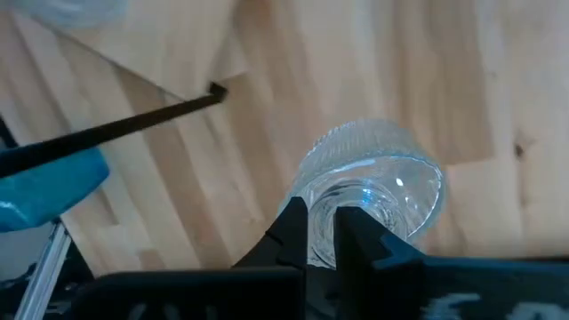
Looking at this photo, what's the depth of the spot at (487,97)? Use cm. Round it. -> Looks like 20 centimetres.
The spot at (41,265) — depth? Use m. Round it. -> 0.35 metres.
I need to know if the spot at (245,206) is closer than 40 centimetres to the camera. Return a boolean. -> true
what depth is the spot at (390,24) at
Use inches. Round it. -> About 8 inches.
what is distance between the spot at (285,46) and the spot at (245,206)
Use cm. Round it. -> Around 15 centimetres.
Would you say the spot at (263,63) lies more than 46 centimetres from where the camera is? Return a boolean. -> false
